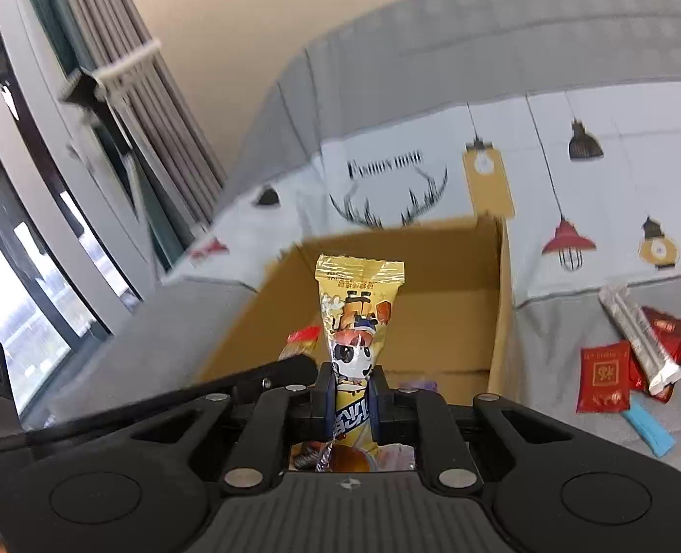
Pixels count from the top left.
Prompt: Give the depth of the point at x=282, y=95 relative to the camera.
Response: It's about 27.0 inches away.

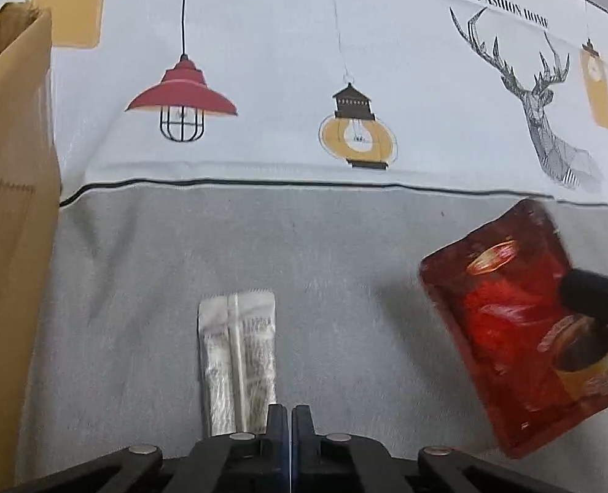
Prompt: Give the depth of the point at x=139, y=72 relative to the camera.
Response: It's about 12.1 inches away.

